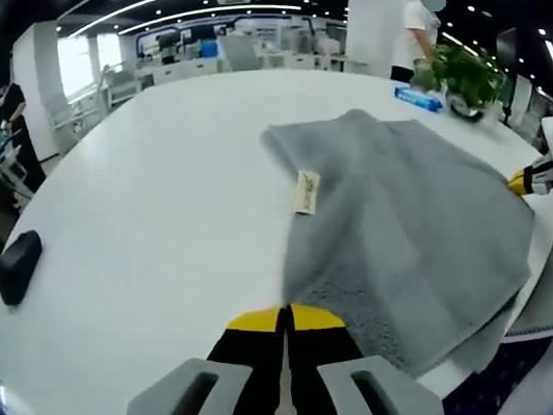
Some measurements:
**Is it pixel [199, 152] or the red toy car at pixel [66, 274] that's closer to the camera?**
no red toy car in this image

**Which is the more faraway one, pixel [320, 262] or pixel [299, 49]?**
pixel [299, 49]

**What is the distance between the camera and the small pale fabric label at pixel [307, 191]?**
7.6 in

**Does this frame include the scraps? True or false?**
false

**Estimate depth: pixel [447, 118].**
20.0 in

